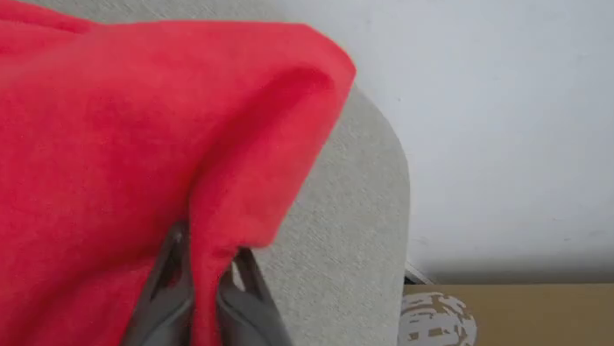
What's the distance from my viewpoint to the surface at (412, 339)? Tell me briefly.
The surface at (412, 339) lies at roughly 80.1 centimetres from the camera.

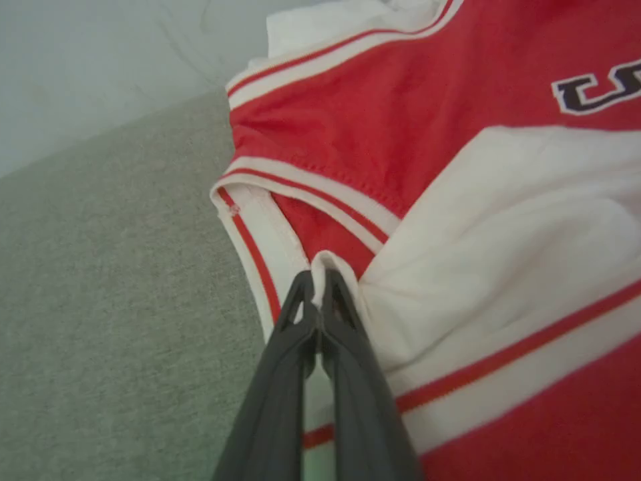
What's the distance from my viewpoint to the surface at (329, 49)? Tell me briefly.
The surface at (329, 49) lies at roughly 17.5 centimetres from the camera.

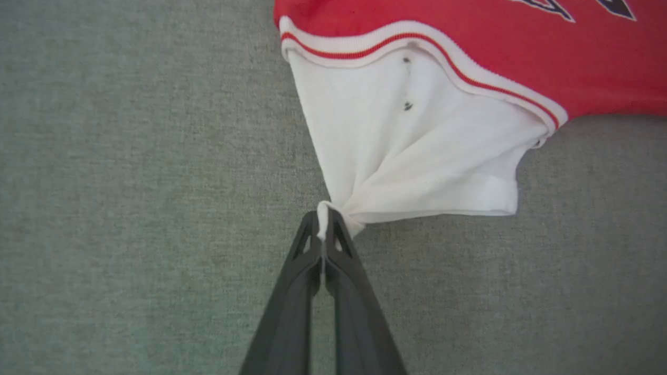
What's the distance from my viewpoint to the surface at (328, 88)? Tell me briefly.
The surface at (328, 88) lies at roughly 12.4 centimetres from the camera.

